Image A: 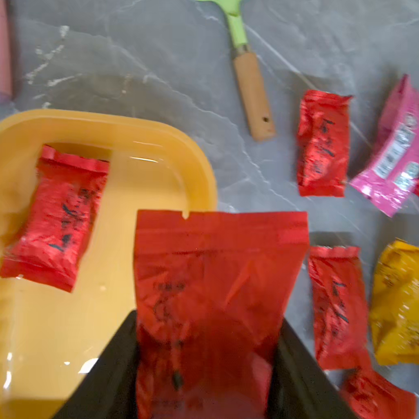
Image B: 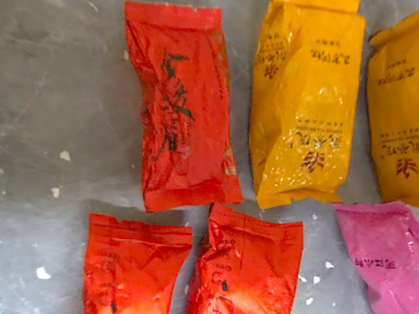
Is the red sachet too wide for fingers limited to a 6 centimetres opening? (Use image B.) no
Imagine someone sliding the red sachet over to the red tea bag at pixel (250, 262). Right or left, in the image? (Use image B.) right
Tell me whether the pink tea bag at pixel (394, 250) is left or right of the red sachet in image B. right
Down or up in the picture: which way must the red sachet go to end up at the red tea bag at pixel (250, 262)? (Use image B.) down
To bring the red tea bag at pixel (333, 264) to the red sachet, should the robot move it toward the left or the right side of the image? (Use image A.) left
